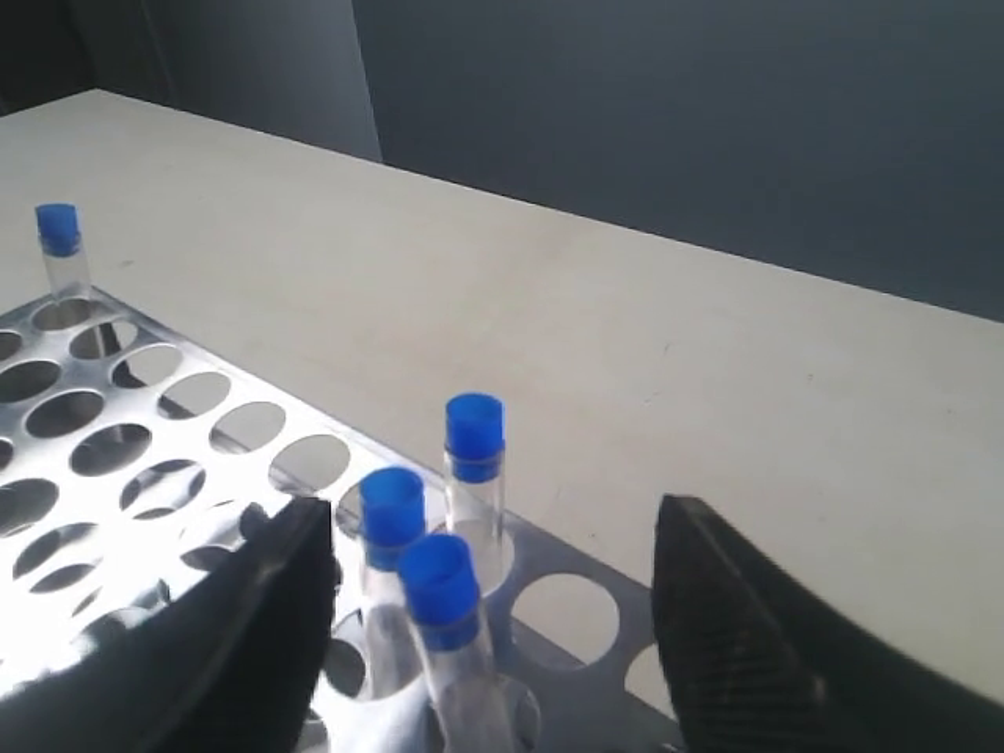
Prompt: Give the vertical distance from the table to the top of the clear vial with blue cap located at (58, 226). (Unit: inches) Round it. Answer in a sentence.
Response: It reaches 5 inches.

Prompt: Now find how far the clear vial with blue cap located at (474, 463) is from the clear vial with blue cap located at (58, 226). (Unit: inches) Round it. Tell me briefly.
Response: Somewhere around 7 inches.

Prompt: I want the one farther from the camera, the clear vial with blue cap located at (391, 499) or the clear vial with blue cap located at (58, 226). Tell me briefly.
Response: the clear vial with blue cap located at (58, 226)

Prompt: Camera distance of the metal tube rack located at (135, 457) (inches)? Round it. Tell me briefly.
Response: Maybe 8 inches.

